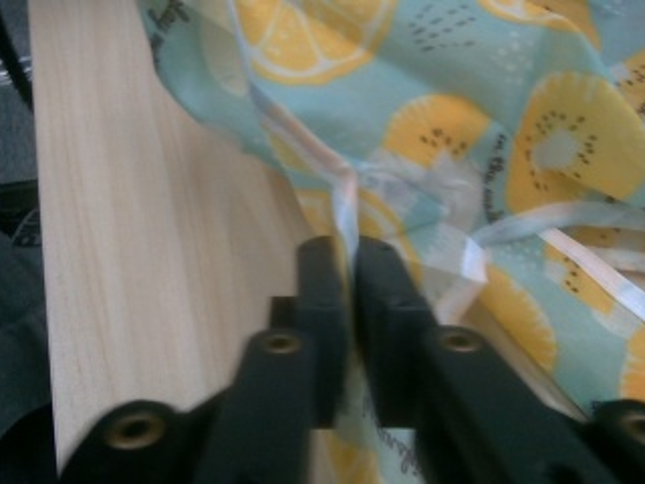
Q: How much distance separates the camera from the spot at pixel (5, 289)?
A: 191mm
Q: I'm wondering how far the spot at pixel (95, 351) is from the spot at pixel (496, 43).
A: 164mm
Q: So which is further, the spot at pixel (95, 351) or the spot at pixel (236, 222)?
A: the spot at pixel (236, 222)
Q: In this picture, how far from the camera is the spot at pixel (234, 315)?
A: 139mm
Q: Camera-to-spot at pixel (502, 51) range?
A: 151mm
